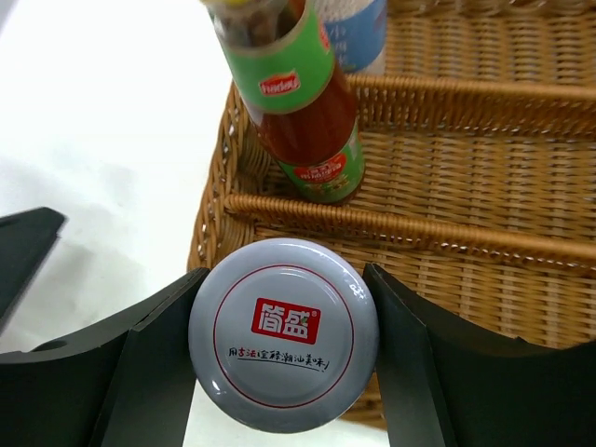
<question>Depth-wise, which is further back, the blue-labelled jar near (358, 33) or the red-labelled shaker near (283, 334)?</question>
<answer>the blue-labelled jar</answer>
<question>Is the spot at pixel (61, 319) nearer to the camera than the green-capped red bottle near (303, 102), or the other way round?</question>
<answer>the green-capped red bottle near (303, 102)</answer>
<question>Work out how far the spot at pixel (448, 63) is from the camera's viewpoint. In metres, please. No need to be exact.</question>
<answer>0.27 m</answer>
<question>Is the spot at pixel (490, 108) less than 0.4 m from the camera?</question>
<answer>yes</answer>
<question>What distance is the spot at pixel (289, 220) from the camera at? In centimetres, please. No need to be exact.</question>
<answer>24 cm</answer>
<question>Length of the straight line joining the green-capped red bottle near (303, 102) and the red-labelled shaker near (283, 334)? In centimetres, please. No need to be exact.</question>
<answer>9 cm</answer>
